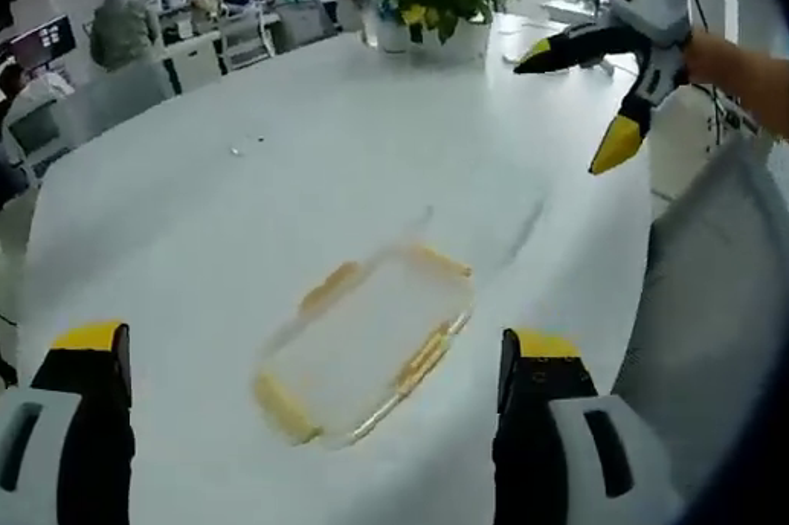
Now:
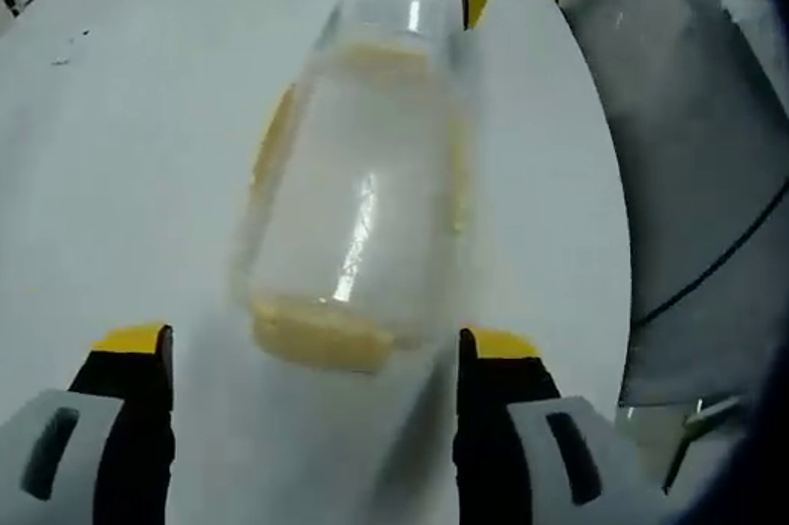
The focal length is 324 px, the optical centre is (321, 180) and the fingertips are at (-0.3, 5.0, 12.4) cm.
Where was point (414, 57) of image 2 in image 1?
[459, 267]
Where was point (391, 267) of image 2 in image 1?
[349, 395]
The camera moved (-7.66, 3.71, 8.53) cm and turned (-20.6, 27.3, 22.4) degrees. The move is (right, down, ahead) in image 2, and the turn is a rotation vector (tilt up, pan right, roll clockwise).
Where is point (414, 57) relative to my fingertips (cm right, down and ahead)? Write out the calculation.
Same point in image 1: (459, 267)
Lens distortion: too large to triangulate
Depth ≈ 23.3 cm
Right of the camera ≈ 7.3 cm
Down from the camera ≈ -9.6 cm
From the fingertips = (right, down, depth) − fingertips = (7.3, -9.6, 23.3) − (-0.3, 5.0, 12.4) = (7.6, -14.6, 10.9) cm
If I closed now, would that point be between the fingertips? no
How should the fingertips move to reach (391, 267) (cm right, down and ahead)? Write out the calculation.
Same point in image 1: (349, 395)
Lens distortion: too large to triangulate
Depth ≈ 15.7 cm
Right of the camera ≈ 3.6 cm
Down from the camera ≈ 4.4 cm
From the fingertips = (right, down, depth) − fingertips = (3.6, 4.4, 15.7) − (-0.3, 5.0, 12.4) = (3.9, -0.6, 3.3) cm
If I closed now, would that point be between the fingertips? no
